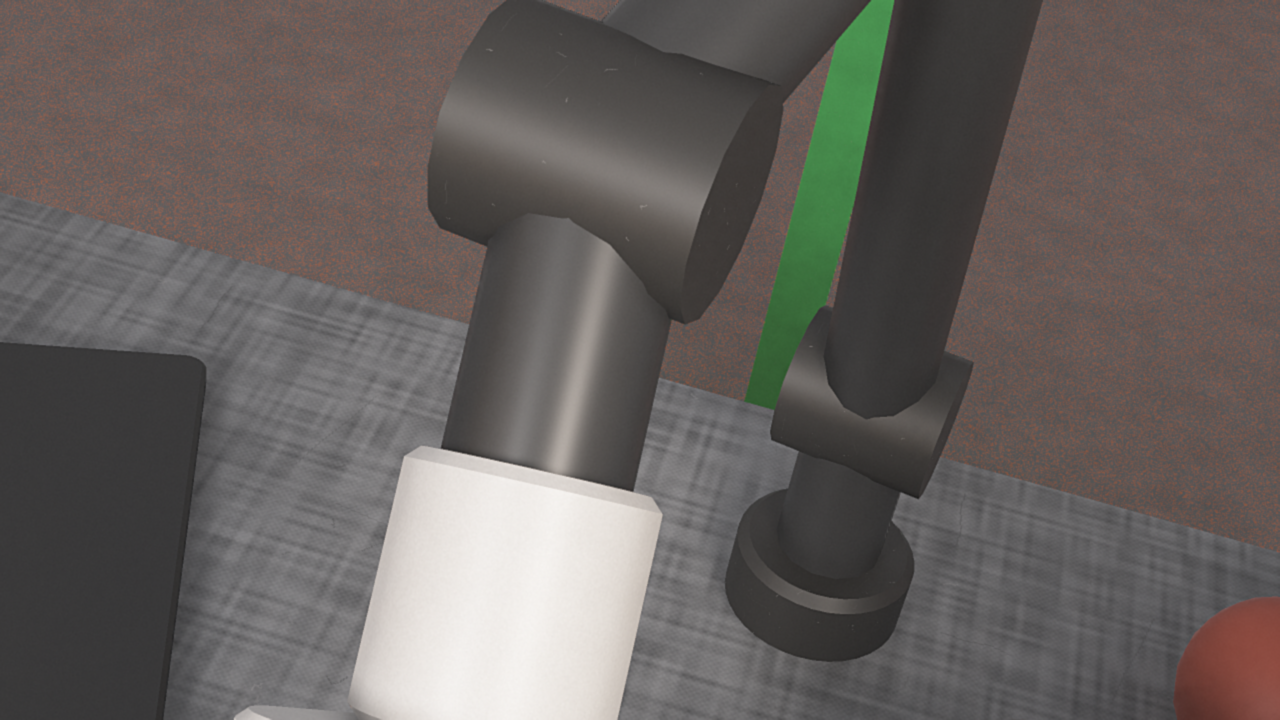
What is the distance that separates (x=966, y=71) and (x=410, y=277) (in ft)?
6.42

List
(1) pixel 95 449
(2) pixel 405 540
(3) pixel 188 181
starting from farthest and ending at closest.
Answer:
(3) pixel 188 181 → (1) pixel 95 449 → (2) pixel 405 540

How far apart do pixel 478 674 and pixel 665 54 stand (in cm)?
13.4

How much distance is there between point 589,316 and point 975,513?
49.2cm

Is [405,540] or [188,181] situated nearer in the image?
[405,540]

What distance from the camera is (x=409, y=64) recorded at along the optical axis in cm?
289.5

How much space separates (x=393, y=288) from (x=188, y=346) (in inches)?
63.10

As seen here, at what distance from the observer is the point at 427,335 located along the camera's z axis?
89.5cm

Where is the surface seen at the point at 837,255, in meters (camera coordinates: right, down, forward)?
(0.191, -0.101, 1.888)

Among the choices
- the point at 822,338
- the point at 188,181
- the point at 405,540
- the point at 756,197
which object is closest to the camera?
the point at 405,540

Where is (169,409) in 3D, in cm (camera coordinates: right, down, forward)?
(-19.5, 2.1, 80.9)

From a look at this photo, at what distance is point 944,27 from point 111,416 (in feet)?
1.34

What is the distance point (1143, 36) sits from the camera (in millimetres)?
3377

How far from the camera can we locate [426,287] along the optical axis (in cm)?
247.1

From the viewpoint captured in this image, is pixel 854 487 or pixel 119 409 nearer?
pixel 854 487

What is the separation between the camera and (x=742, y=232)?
17.27 inches

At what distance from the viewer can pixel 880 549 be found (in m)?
0.77

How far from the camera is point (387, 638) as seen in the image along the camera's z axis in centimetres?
39.8

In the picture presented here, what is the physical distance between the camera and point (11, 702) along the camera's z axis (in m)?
0.68

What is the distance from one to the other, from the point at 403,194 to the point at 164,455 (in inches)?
73.28

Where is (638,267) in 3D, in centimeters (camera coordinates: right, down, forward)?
(0.0, -1.9, 40.4)

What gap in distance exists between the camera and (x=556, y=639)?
15.41 inches

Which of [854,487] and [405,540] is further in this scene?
[854,487]
